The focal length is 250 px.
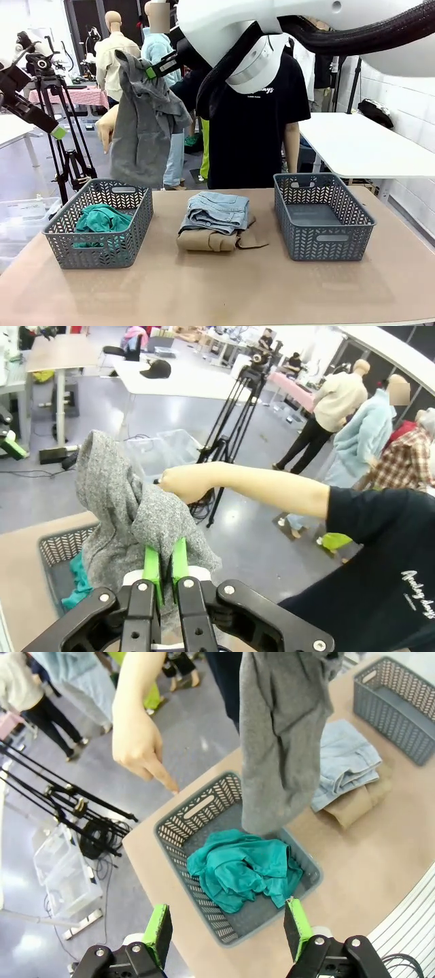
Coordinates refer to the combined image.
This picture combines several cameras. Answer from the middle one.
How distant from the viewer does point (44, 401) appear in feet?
7.033

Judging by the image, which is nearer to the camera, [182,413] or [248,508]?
[248,508]

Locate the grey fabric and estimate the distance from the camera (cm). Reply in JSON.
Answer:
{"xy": [119, 506], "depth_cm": 12.8}

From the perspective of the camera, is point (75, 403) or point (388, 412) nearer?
point (388, 412)

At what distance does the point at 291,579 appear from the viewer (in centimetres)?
183.9

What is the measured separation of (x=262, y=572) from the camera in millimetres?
1802

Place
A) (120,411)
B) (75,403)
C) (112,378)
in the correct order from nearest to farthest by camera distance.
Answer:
(75,403)
(120,411)
(112,378)

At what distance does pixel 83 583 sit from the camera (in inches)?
18.87

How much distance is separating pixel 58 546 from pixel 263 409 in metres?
4.090

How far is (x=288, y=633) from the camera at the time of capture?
0.228 ft

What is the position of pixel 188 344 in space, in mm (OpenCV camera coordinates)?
(-675, -3430, 4846)

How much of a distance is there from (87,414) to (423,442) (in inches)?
120.94

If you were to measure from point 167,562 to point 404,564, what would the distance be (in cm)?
50.0

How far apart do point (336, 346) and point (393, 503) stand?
551.0 centimetres

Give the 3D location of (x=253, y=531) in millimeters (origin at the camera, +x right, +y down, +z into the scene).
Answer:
(304, 311, 2068)

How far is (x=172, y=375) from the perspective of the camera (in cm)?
165.0

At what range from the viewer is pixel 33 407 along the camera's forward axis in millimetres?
2053

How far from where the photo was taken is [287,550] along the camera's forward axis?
6.720 feet
